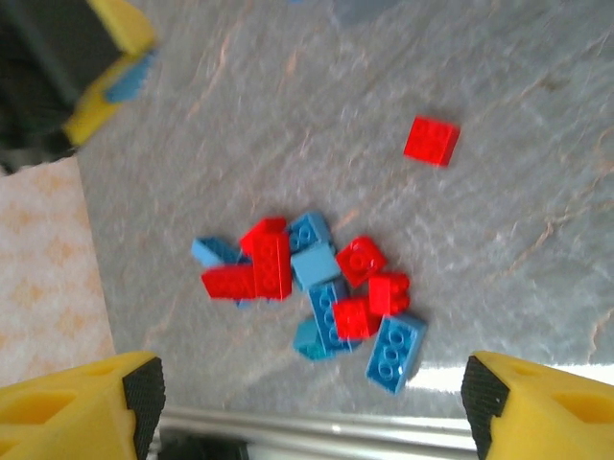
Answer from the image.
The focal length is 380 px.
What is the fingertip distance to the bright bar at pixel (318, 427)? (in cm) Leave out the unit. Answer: 35.5
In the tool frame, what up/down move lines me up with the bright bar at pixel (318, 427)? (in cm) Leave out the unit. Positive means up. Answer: -29.6
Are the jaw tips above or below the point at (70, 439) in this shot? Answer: above
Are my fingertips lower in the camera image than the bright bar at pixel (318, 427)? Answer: no
